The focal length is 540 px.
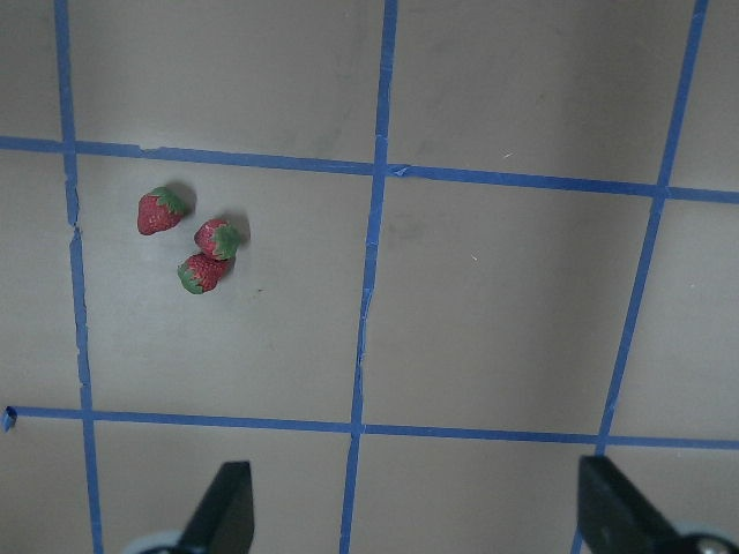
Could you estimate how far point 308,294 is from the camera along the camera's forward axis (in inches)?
18.02

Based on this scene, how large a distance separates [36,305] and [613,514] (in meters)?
0.471

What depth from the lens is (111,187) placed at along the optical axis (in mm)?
427

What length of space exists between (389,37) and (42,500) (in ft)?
1.704

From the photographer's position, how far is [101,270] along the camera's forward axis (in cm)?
44.5

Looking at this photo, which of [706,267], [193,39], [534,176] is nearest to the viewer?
[193,39]

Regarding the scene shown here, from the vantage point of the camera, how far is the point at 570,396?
495mm

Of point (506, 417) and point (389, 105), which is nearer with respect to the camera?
point (389, 105)

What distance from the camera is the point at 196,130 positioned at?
16.40 inches

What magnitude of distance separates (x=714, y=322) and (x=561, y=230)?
0.171m

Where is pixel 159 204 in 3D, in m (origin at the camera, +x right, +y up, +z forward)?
(-0.159, 0.056, 0.404)

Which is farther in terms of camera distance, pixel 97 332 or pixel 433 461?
pixel 433 461

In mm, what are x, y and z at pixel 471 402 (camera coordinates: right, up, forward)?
(92, -113, 493)

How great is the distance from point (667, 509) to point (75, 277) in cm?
59.9

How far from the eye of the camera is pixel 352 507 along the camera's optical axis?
0.520 m

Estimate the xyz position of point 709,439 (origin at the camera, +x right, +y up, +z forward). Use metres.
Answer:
(0.326, -0.155, 0.514)

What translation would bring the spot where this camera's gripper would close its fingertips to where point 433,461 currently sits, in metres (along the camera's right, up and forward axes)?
(0.047, -0.115, 0.349)

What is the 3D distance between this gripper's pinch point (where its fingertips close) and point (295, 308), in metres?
0.312

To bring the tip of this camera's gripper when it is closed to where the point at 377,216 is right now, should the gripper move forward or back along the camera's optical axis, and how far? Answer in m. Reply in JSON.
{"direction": "forward", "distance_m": 0.280}

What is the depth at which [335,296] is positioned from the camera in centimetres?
45.9

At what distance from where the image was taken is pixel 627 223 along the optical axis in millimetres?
450

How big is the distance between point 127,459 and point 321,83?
37.9 centimetres

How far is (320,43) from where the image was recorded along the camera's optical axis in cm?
40.2

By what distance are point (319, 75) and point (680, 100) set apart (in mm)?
286

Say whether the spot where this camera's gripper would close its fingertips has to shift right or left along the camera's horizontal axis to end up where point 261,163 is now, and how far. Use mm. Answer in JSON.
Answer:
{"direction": "left", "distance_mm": 99}

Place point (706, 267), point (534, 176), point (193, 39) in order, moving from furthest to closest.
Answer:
point (706, 267) → point (534, 176) → point (193, 39)
